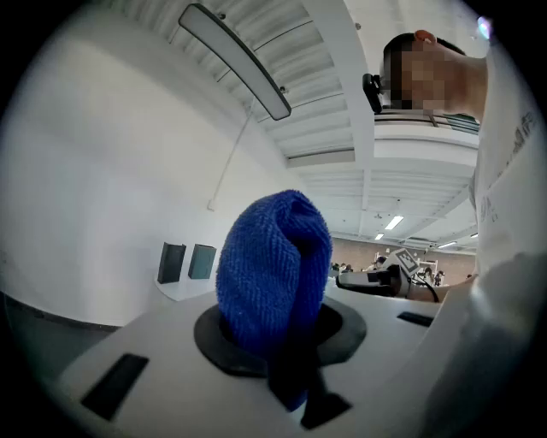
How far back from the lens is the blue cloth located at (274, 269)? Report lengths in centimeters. Close to 5.7 cm.
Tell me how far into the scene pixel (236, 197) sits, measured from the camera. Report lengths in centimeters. 136.6 cm or so.
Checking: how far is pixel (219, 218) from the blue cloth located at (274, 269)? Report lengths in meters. It comes to 1.285 m.
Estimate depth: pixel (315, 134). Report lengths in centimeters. Close to 147.0 cm.
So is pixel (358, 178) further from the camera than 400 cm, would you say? no
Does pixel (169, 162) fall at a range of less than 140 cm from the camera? yes
